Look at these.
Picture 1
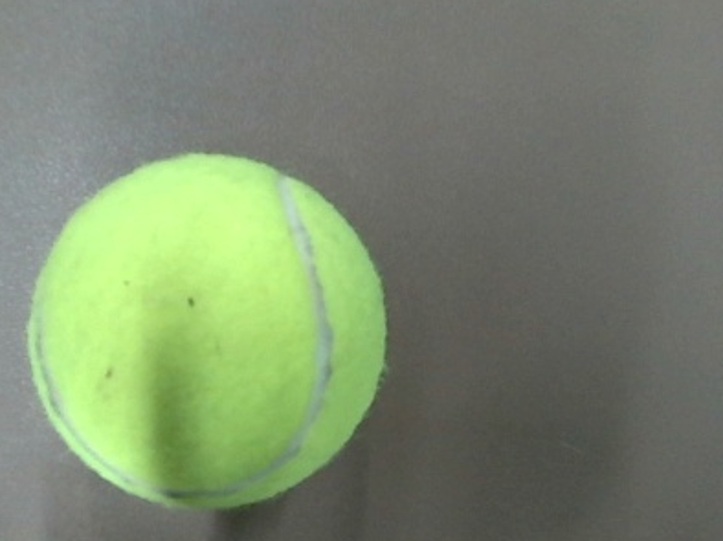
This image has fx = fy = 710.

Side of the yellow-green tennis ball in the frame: left.
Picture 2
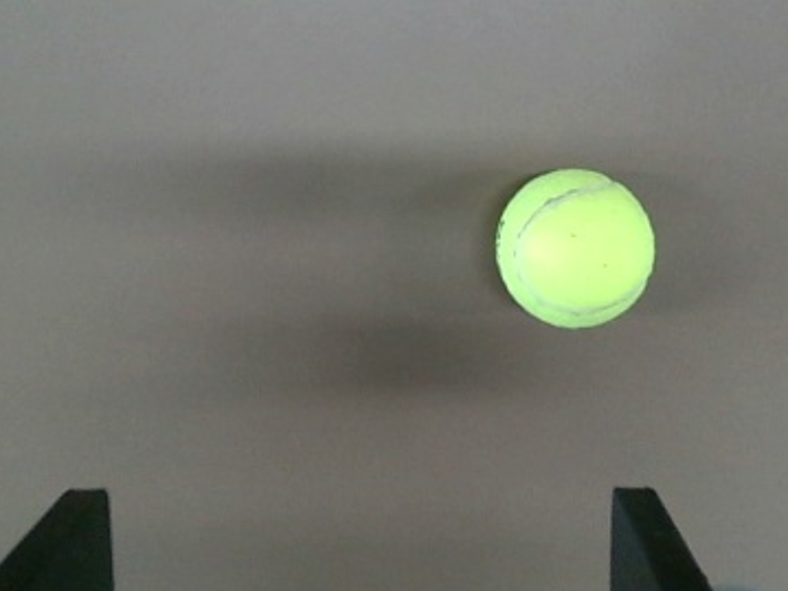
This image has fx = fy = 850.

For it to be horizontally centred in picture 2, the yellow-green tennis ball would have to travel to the left.
